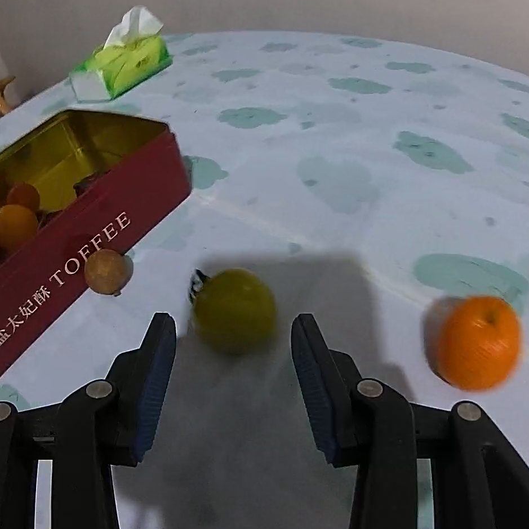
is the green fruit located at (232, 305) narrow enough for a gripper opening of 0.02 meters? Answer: No
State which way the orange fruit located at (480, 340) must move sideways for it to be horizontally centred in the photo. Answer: Left
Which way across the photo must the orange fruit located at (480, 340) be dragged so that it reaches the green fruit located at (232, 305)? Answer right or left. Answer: Left
